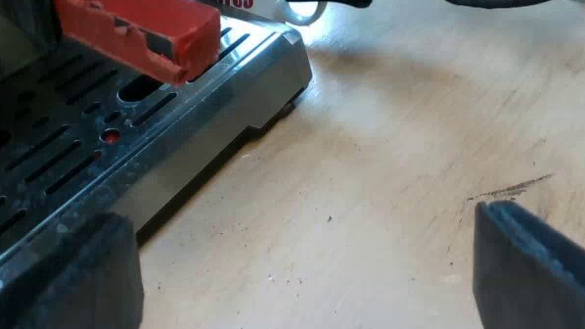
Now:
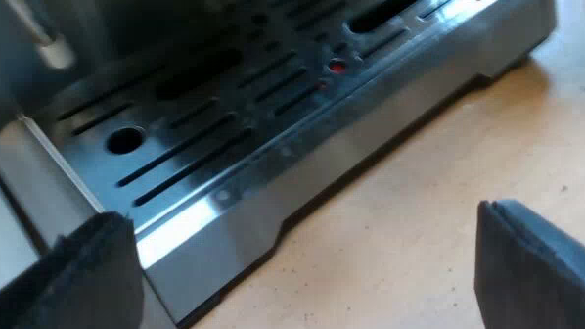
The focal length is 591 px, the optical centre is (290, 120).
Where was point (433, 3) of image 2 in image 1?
hidden
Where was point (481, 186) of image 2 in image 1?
[261, 228]
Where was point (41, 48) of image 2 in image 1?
out of view
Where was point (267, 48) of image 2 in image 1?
[38, 126]
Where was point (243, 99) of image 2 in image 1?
[12, 182]
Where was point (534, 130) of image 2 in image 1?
[302, 170]
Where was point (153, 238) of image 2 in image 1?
out of view
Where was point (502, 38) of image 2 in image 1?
[265, 92]
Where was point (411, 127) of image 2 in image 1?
[195, 183]
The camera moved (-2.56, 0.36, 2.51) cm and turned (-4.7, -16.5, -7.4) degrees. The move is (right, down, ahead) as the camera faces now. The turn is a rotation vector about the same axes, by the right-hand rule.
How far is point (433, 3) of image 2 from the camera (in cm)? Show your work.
In image 1: hidden, so can't triangulate
Depth by eye ≈ 35.6 cm
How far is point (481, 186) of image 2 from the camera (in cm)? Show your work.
In image 1: (261, 228)
Lens distortion: small
With the camera's turn undone = (261, 228) rotated by (4.7, 16.5, 7.4) degrees = (422, 187)
Disparity in x = 422 − 481 = -59 px
Pixels from centre = 422 − 290 = 132 px
Depth = (focal length × move right − pixels from centre × move ahead) ÷ disparity = (591 × (-2.56) − 132 × 2.51) ÷ (-59) = (-1512.96 − 331.32) ÷ (-59) = -1844.28 ÷ (-59) = 31.3 cm
